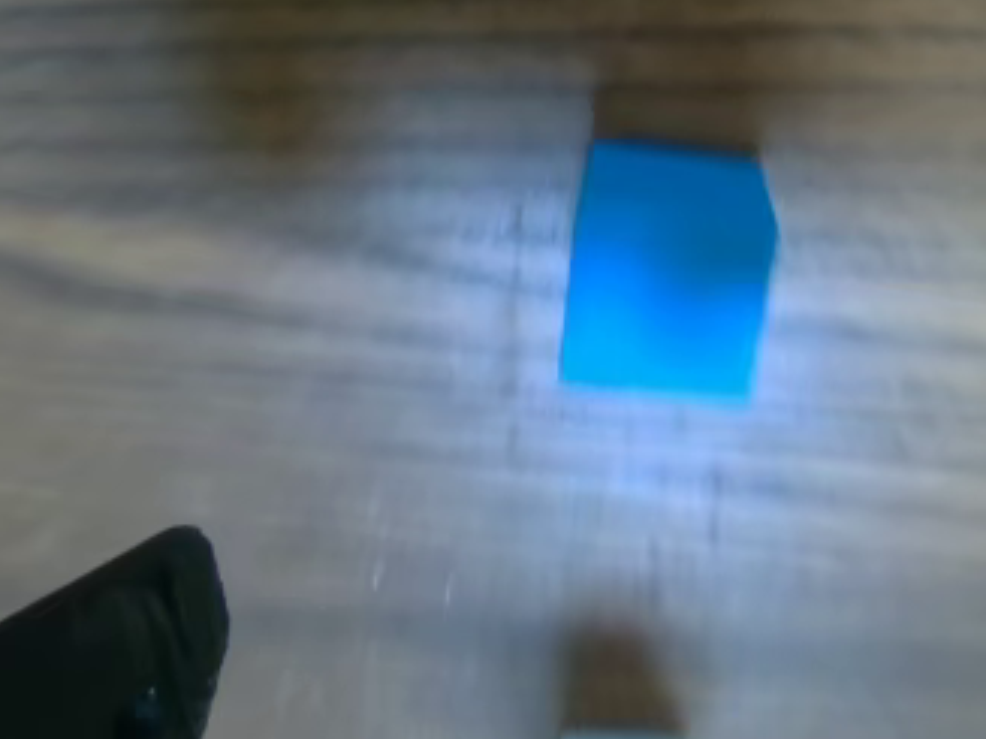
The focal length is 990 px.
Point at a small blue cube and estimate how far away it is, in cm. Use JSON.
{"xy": [673, 260], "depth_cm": 12.7}
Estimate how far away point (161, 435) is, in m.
0.167
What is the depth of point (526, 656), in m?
0.184
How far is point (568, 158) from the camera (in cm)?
14.9
